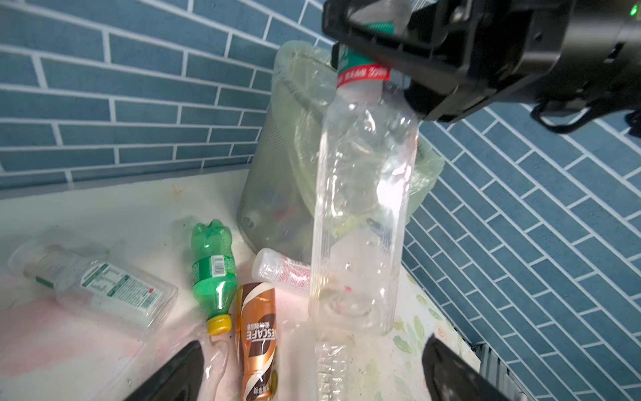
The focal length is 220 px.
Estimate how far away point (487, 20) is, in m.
0.103
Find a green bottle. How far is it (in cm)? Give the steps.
Location: (214, 266)
Edges: (211, 221), (218, 334)
Apparent size = √((218 - 211)² + (334 - 221)²) = 113 px
Actual size ≈ 16.1 cm
Distance = focal length × actual size / apparent size = 220 × 16.1 / 113 = 31.3 cm
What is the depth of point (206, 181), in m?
0.489
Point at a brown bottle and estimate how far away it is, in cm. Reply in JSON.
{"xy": [257, 294], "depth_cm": 32.9}
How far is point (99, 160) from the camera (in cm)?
37.8
